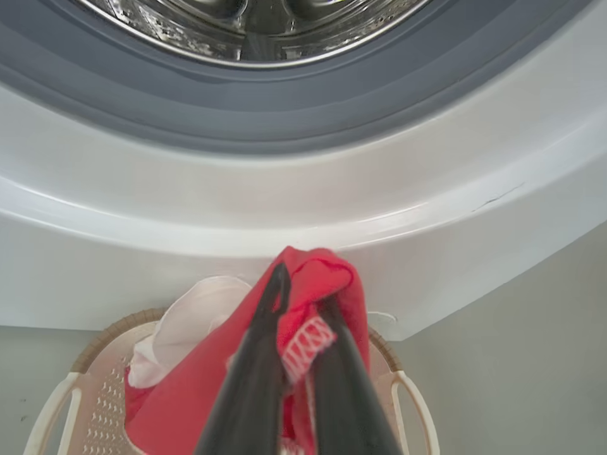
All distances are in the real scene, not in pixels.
Question: Find the distance between the spot at pixel (207, 182) and the spot at pixel (466, 180). A rough figure will do.
Answer: Somewhere around 170mm.

Question: Length of the straight line joining the spot at pixel (92, 382) and the spot at pixel (26, 352)? A rough figure will do.
Answer: approx 169mm

Question: how far the spot at pixel (346, 104) from the spot at pixel (208, 141)
A rough figure will do.
Answer: The distance is about 88mm.

Question: Give me the range from the camera to the spot at pixel (374, 223). A rough figure will do.
Answer: Estimated at 233mm.

Question: What's the z-distance of the spot at pixel (346, 104) from the camera? A rough figure will do.
Answer: The camera is 188mm from the spot at pixel (346, 104).

